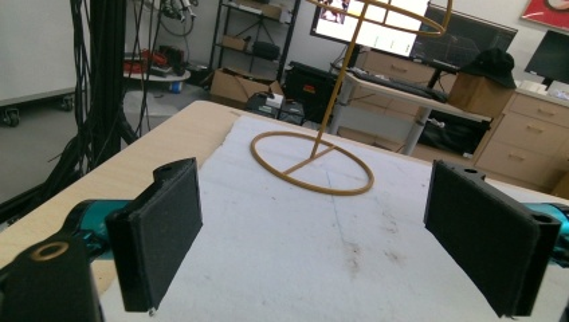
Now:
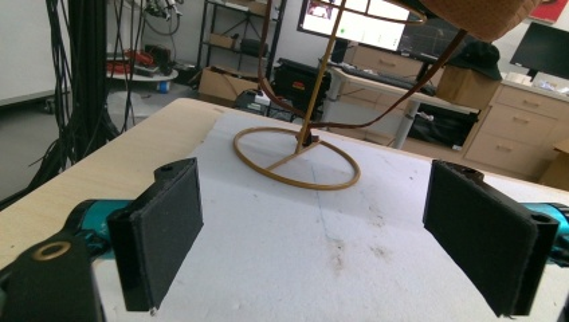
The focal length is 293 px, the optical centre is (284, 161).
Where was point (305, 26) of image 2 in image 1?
[318, 30]
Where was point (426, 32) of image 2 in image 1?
[439, 39]
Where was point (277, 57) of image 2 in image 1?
[288, 60]
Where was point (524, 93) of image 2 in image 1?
[538, 102]
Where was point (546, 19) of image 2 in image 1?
[563, 27]
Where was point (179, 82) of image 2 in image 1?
[191, 83]
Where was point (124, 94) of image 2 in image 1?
[137, 93]
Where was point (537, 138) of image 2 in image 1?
[551, 148]
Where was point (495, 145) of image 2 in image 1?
[507, 154]
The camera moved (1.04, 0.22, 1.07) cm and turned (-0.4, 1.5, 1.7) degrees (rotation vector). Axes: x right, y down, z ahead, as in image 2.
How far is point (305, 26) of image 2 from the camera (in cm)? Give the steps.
Match in image 1: (318, 30)
Lens distortion: small
Corrected for the turn = (318, 30) rotated by (0.4, -1.5, -1.7) degrees = (306, 27)
Parallax in x = 306 - 305 = 1 px, too small to triangulate
Depth by eye: about 164.9 cm
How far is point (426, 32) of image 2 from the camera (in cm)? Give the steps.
Match in image 1: (439, 39)
Lens distortion: small
Corrected for the turn = (439, 39) rotated by (0.4, -1.5, -1.7) degrees = (426, 34)
Parallax in y = 34 - 32 = 2 px, too small to triangulate
Depth by eye: about 177.3 cm
